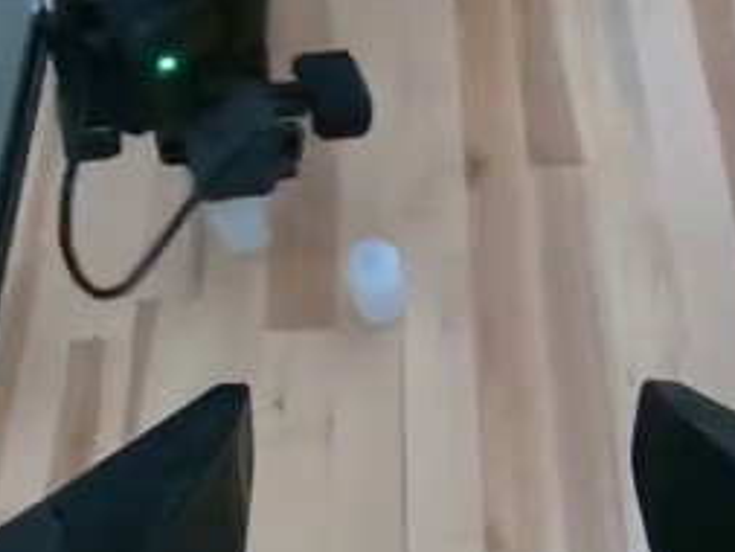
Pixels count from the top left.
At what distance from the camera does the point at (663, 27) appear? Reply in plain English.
I'd say 27.6 inches.
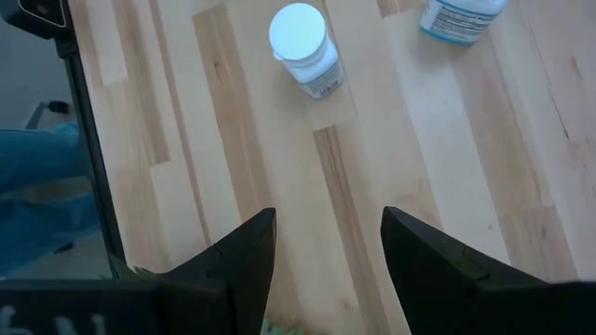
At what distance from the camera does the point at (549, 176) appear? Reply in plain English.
I'd say 9.5 inches.
